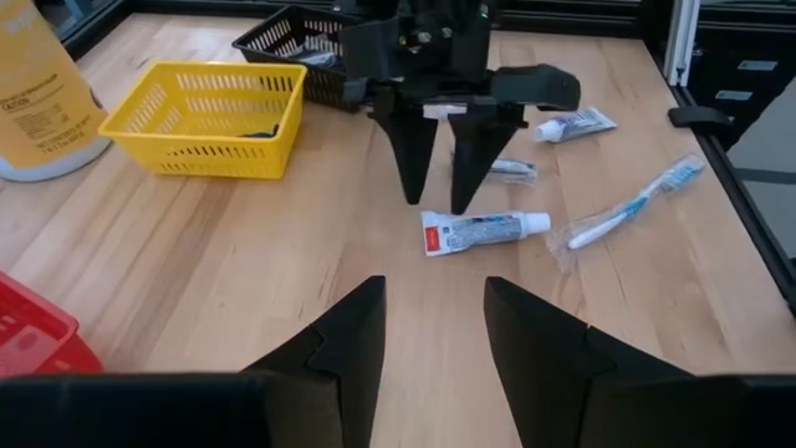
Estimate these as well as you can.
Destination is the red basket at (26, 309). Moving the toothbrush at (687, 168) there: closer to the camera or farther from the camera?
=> Closer
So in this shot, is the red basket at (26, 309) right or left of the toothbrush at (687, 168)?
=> Left
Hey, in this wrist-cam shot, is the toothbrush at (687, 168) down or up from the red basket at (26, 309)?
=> Up
